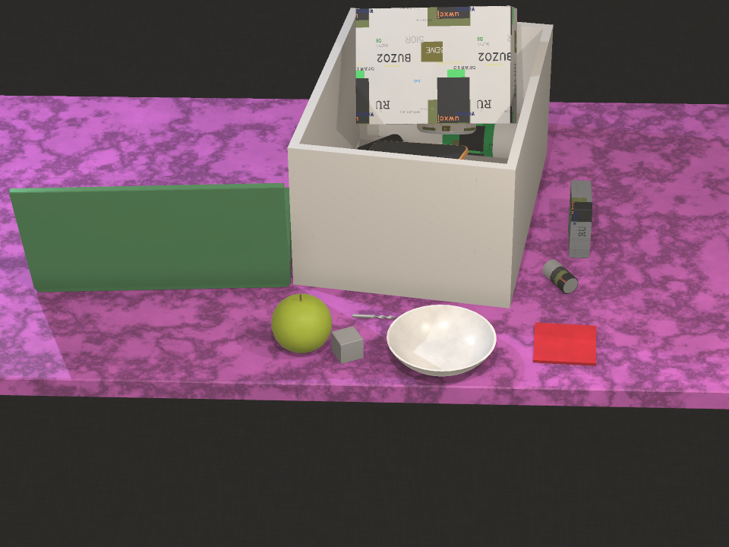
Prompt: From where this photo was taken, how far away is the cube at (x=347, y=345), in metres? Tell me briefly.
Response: Estimated at 2.4 m.

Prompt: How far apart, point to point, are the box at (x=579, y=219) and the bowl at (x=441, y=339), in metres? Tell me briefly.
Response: approx 0.3 m

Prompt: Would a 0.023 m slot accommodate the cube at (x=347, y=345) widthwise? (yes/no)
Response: no

